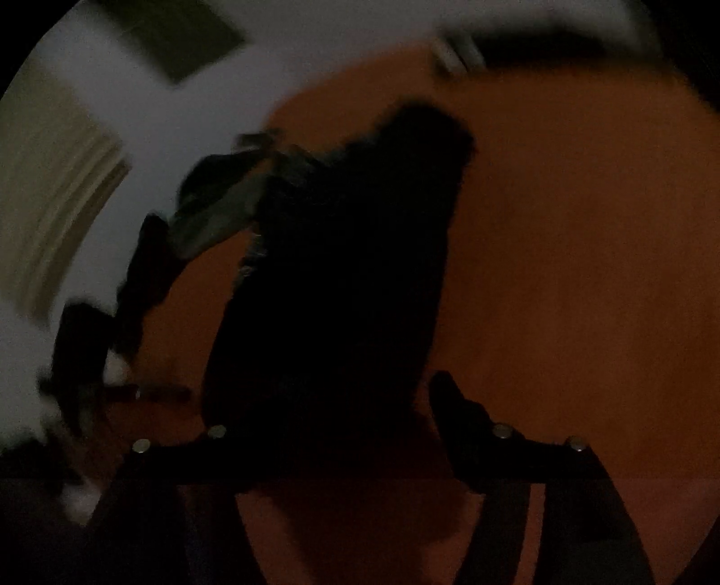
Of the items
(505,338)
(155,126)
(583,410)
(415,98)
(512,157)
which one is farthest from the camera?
(155,126)

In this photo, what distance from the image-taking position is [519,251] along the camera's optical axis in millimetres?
187

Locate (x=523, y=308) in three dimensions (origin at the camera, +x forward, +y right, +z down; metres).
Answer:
(0.169, 0.113, 0.004)

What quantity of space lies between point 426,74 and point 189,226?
0.740 m

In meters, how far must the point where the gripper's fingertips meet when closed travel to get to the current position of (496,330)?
0.105

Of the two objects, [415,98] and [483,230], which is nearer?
[483,230]

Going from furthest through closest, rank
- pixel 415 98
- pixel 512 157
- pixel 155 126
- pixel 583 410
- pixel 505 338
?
1. pixel 155 126
2. pixel 415 98
3. pixel 512 157
4. pixel 505 338
5. pixel 583 410

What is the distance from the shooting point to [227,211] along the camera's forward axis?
1.881ft

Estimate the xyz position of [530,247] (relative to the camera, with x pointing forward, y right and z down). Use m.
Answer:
(0.183, 0.133, -0.043)

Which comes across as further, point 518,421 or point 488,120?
point 488,120

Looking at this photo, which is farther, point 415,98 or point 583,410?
point 415,98

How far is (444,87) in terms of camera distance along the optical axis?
38.3cm

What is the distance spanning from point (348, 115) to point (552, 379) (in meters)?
0.601

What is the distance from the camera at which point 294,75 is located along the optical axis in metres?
0.983

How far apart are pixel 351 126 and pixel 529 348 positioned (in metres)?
0.498

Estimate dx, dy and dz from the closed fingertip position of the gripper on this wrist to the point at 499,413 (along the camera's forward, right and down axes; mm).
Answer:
(21, 87, 34)

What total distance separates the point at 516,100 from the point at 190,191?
0.954 m

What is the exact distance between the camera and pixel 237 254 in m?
0.440

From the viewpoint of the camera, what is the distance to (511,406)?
0.148 meters

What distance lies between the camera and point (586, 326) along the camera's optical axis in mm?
137

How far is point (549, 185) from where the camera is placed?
194 mm

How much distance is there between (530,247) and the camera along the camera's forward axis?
18.3 centimetres

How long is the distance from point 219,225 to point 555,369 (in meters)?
0.647

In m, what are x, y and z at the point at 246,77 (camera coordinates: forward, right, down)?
(0.882, -0.518, -1.033)

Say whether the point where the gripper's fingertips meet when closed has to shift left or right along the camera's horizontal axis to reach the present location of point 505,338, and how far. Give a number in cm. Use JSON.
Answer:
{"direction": "right", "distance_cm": 9.7}

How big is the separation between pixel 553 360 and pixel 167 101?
1323 mm

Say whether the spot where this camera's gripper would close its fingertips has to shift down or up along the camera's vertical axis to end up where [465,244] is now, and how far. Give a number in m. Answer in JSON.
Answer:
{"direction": "up", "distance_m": 0.085}
